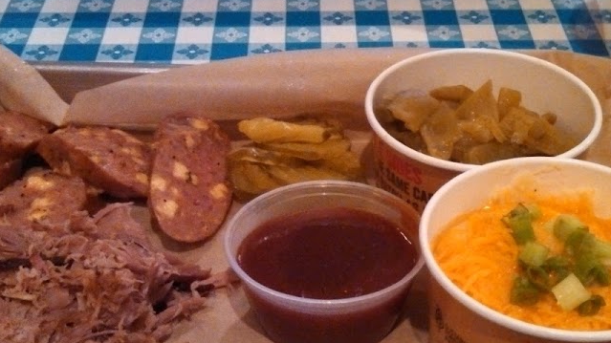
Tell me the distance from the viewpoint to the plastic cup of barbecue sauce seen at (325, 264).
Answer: About 480 millimetres
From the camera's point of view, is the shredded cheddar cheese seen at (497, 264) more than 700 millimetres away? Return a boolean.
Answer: False
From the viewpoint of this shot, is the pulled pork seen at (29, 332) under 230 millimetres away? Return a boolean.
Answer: False
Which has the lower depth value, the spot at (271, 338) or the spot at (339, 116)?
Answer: The spot at (271, 338)
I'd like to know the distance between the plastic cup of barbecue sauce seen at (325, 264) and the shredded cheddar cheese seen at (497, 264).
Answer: About 75 millimetres
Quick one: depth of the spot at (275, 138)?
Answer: About 526 millimetres
